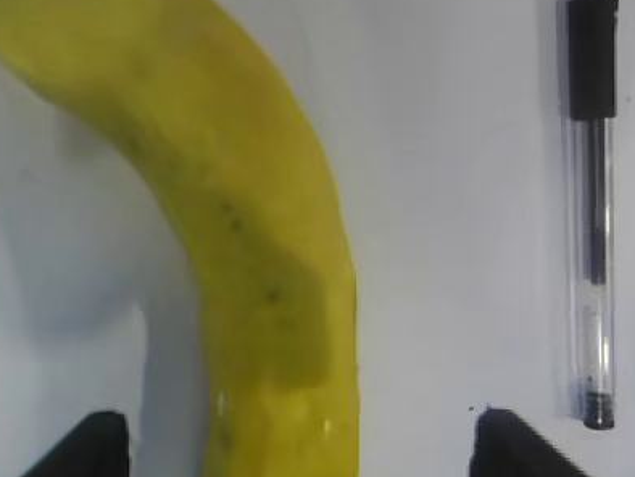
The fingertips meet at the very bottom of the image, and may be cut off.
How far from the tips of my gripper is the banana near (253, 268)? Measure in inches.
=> 1.7 inches from the fingertips.
